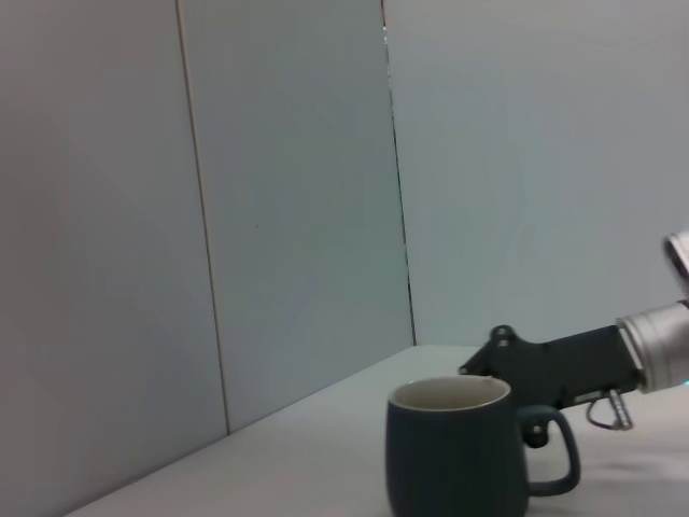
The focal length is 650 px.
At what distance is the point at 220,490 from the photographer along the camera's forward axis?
0.542m

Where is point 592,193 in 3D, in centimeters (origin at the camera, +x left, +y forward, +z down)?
(-31.9, 82.6, -8.5)

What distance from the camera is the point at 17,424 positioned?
500mm

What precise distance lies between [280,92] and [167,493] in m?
0.452

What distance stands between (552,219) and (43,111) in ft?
2.027

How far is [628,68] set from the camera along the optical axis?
2.561ft

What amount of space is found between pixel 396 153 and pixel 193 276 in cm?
44.6

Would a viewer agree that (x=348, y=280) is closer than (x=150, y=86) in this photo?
No

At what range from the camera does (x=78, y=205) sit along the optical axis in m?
0.544

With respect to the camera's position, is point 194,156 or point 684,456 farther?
point 194,156

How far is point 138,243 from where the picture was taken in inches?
23.33

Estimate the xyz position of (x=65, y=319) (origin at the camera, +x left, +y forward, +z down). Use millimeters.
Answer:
(219, 533, 47)

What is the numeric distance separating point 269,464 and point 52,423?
184mm

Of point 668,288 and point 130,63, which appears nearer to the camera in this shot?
point 130,63

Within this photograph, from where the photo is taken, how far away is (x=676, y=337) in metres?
0.444

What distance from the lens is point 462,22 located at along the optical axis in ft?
2.924

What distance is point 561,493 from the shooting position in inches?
17.89
